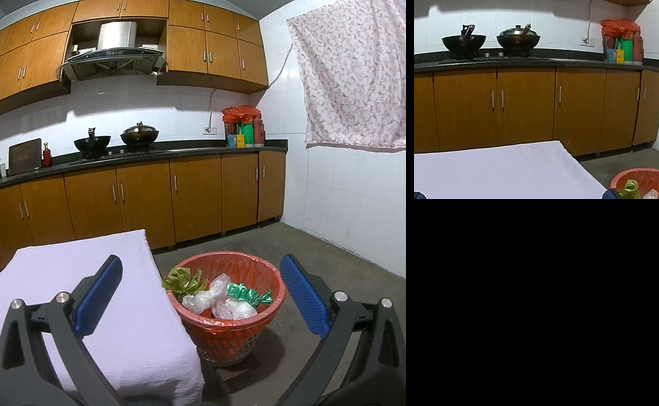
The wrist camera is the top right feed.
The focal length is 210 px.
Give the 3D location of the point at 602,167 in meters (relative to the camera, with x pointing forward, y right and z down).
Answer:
(1.489, 0.515, 0.498)

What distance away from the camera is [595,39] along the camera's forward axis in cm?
203.4

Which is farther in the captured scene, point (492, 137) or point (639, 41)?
point (639, 41)

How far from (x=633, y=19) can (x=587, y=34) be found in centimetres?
61.6

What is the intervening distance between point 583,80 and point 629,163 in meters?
0.778

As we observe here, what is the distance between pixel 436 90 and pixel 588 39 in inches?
59.41

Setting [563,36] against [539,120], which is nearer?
[539,120]

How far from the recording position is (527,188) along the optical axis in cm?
43.3

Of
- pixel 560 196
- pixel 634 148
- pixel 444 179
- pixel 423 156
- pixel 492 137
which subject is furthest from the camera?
pixel 634 148

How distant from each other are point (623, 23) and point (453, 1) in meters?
1.603

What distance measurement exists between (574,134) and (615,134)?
39.9 cm

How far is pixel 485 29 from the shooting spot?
167.8 centimetres

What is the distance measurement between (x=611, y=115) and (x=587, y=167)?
17.23 inches

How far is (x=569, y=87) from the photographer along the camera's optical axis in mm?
1396

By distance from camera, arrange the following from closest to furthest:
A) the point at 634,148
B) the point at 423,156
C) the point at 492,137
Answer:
1. the point at 423,156
2. the point at 492,137
3. the point at 634,148

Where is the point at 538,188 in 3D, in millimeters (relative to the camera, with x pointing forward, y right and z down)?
(434, 6, 197)

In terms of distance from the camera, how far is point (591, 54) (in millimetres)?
2037

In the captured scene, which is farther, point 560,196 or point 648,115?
point 648,115

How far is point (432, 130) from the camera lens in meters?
1.144

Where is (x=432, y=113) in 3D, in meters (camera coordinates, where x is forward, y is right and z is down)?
(1.130, -0.611, 0.069)

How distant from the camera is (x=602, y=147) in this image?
159.2 cm

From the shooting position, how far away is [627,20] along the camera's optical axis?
6.542 ft

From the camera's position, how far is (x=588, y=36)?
200.2 cm
